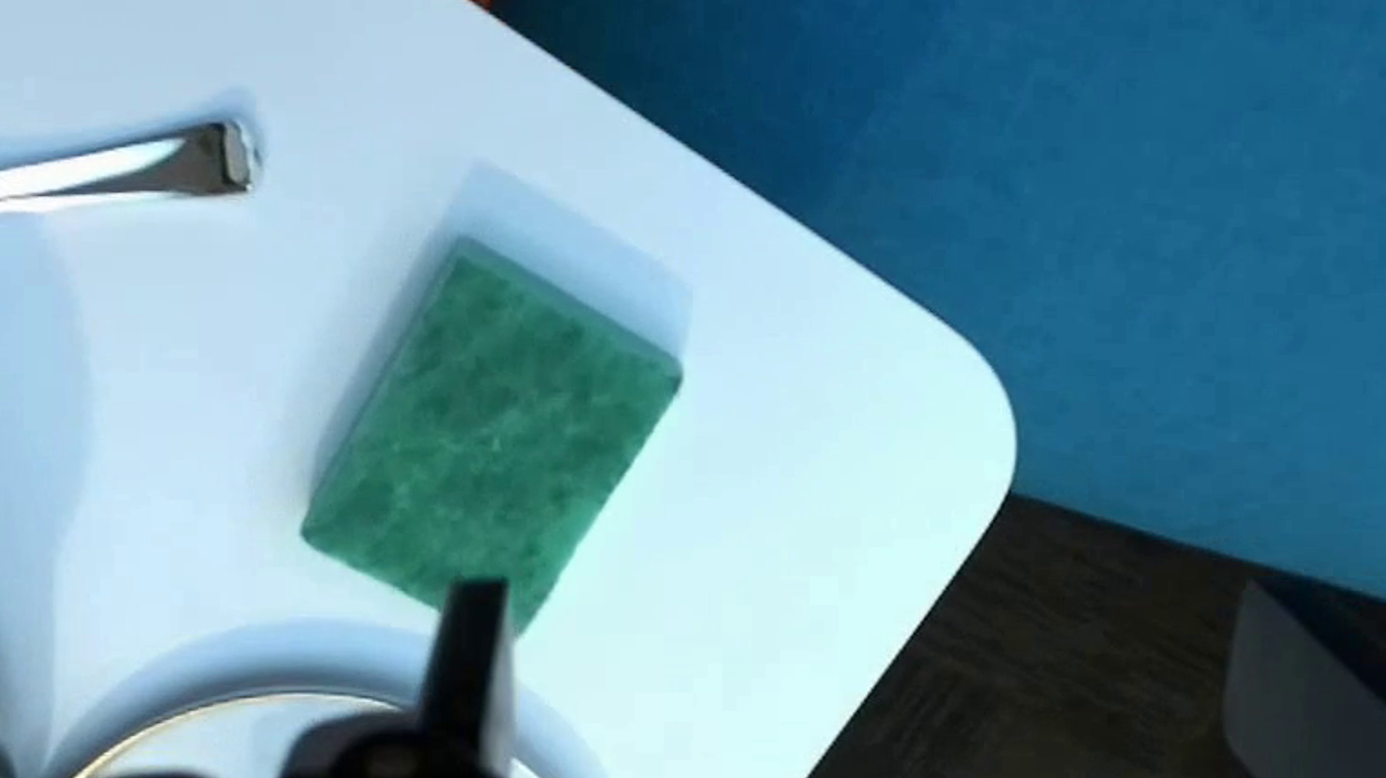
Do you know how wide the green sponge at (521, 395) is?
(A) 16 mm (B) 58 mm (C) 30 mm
B
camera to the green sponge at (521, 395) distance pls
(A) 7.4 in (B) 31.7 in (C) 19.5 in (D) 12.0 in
D
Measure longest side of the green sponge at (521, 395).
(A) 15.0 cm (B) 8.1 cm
B
